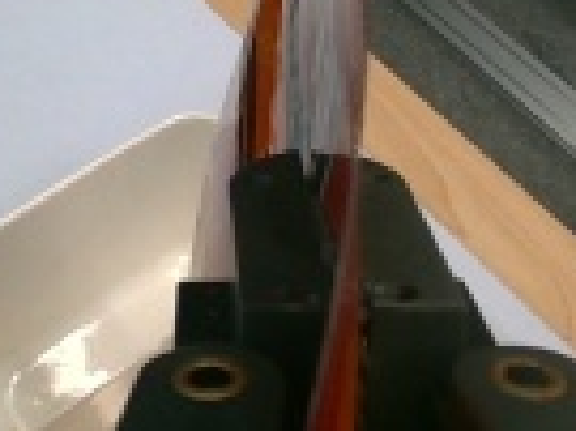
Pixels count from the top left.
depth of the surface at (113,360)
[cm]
It's 40.9 centimeters away.

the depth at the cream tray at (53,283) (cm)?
38.2 centimeters or so.

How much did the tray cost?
Can't tell from the photo.

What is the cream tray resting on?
A pale, whitish surface.

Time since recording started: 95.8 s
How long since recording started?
95.8 seconds.

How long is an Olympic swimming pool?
An Olympic swimming pool is 50 metres long.

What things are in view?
A black gripper, a shiny clear and orange-red item, a cream tray, a pale surface and a wooden edge.

